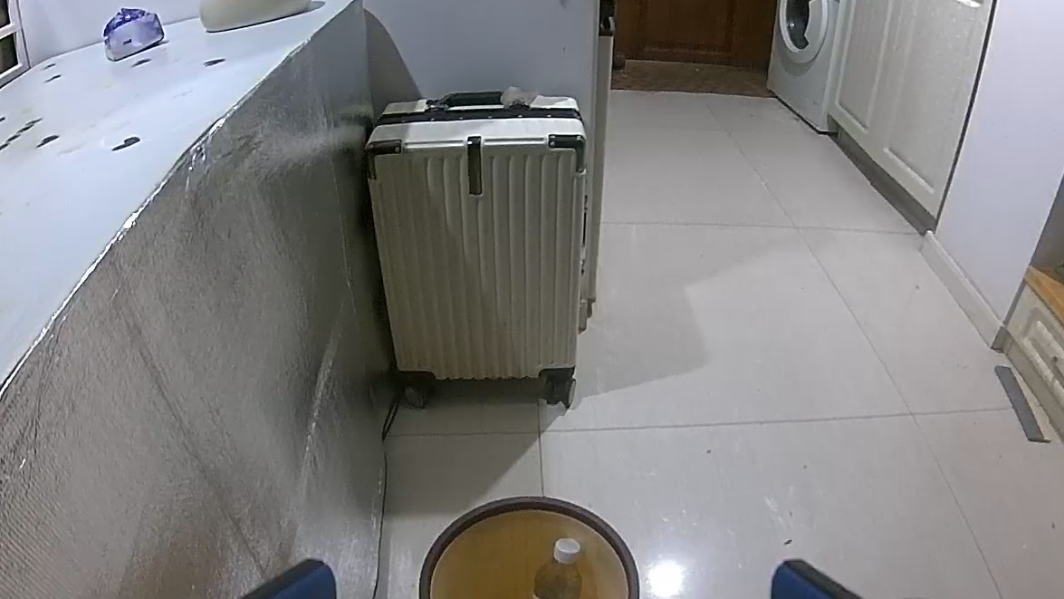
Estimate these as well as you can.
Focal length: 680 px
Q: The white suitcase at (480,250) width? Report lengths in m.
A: Around 0.346 m across.
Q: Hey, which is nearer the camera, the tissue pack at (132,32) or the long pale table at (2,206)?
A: I'd say the long pale table.
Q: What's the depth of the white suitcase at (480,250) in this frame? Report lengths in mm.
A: Close to 1085 mm.
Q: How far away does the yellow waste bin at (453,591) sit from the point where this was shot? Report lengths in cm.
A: The depth is 81.2 cm.
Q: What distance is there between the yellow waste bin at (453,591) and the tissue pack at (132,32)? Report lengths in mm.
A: I'd say 944 mm.
